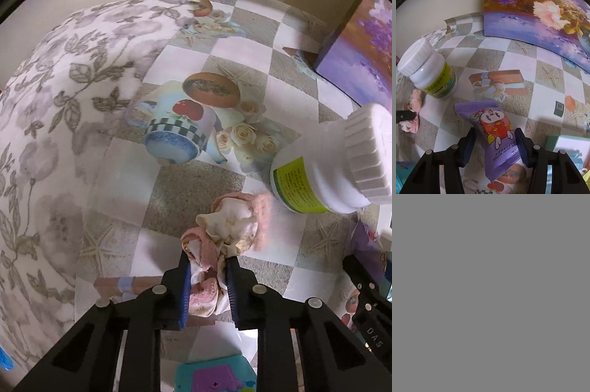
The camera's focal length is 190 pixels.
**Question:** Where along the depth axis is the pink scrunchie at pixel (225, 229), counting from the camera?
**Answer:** 107 mm

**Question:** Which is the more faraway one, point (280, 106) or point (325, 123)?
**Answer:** point (280, 106)

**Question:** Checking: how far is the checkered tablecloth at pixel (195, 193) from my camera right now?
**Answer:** 139 mm

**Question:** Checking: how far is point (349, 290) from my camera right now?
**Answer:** 138 mm

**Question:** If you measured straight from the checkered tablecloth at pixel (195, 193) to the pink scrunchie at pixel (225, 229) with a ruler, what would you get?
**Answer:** 43 mm

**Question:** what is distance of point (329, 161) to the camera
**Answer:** 72 mm

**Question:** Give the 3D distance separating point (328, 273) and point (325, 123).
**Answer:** 145 mm

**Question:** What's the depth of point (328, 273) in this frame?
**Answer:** 139 mm

